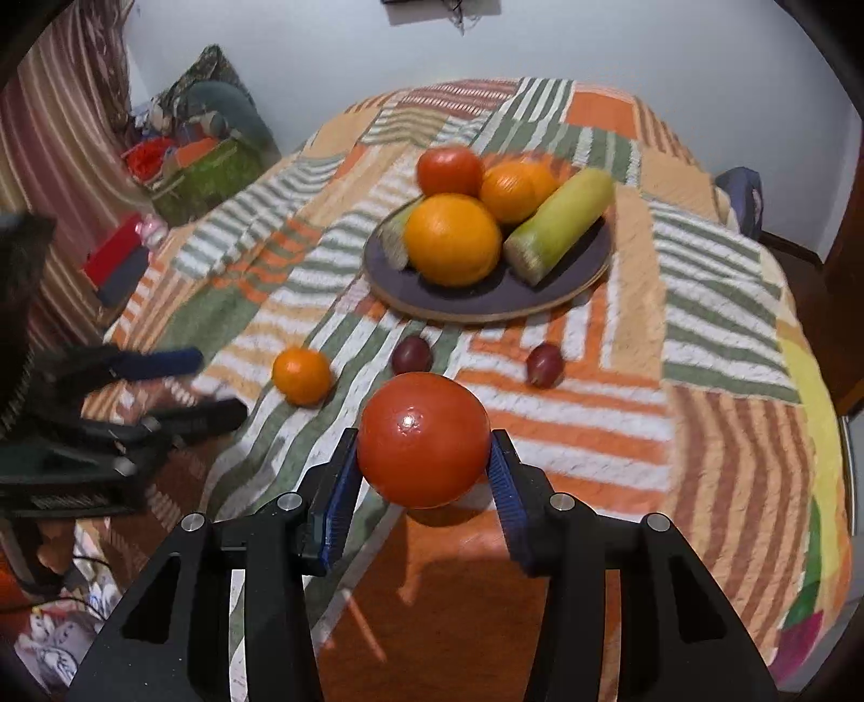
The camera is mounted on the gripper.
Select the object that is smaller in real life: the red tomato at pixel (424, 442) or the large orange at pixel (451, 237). red tomato
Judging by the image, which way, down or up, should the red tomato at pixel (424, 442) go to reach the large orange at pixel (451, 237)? up
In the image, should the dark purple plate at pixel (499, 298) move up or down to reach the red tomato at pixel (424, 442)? down
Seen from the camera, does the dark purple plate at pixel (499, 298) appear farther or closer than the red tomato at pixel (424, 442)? farther
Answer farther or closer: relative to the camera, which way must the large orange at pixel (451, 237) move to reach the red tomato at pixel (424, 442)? closer
